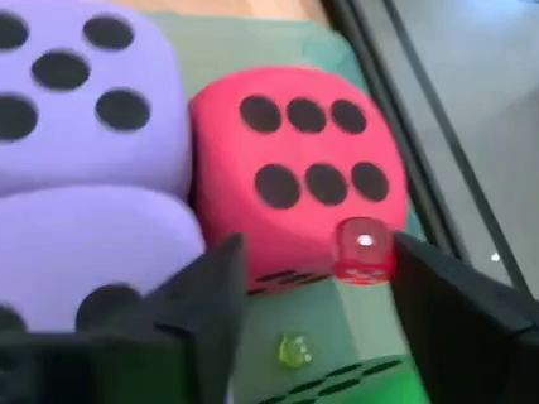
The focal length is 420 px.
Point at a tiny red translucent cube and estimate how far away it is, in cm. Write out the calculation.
Location: (360, 253)
Opposite edges: (364, 217), (364, 284)
Size in pixels = 284 - 217 = 67 px
True size: about 1.6 cm
Distance = focal length * true size / size in pixels = 420 * 1.6 / 67 = 10.0 cm
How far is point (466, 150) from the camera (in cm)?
176.8
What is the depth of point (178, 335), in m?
0.06
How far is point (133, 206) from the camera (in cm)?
11.9
